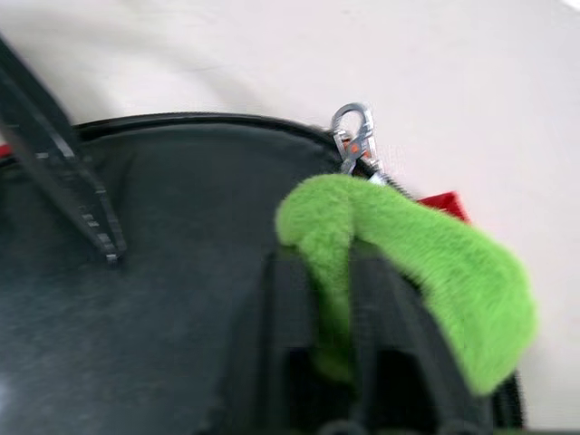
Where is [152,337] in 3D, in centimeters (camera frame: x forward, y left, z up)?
(9.8, 3.6, -3.3)

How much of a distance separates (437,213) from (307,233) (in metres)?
0.040

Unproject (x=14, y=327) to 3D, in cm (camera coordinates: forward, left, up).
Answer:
(9.7, 7.5, -3.0)

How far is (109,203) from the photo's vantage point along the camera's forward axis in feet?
0.369

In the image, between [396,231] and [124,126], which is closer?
[396,231]

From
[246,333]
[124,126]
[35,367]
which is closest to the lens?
[246,333]

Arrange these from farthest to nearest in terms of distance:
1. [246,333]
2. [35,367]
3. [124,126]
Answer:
[124,126] > [35,367] > [246,333]

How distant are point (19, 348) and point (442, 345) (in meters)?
0.105

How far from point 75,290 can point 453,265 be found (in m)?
0.105

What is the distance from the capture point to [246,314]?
0.068 metres

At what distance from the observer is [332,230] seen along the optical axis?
0.087m

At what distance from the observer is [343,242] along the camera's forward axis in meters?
0.086

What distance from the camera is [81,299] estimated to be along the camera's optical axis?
3.98 inches

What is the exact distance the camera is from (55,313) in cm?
9.9

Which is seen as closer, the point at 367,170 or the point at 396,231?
the point at 396,231

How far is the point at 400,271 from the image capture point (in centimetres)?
9.1

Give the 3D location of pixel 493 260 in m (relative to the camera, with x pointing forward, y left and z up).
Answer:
(0.094, -0.055, -0.012)

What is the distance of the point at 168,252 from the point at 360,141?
9.2 cm

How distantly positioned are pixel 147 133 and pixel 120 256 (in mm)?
54

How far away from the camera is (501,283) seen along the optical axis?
0.093 m

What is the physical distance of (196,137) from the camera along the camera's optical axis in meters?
0.141

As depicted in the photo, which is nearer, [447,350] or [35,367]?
[447,350]
